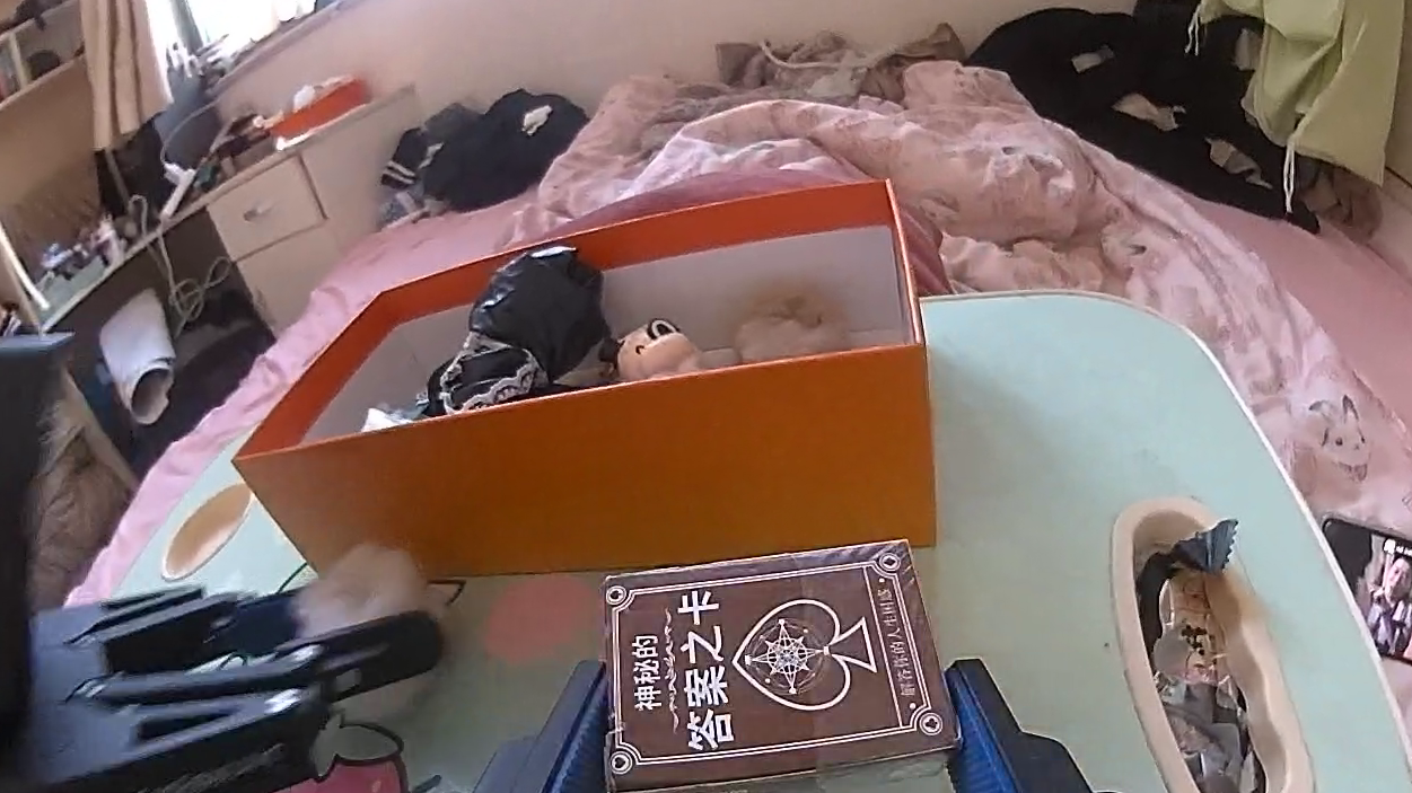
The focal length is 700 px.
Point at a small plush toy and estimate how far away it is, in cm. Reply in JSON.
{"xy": [656, 350], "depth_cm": 24.3}
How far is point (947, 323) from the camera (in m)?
0.29
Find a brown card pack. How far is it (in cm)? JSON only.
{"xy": [794, 666], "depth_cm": 10.9}
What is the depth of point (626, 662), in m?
0.11
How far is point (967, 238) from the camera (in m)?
0.60
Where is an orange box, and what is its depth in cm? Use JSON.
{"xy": [800, 451], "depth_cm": 17.2}
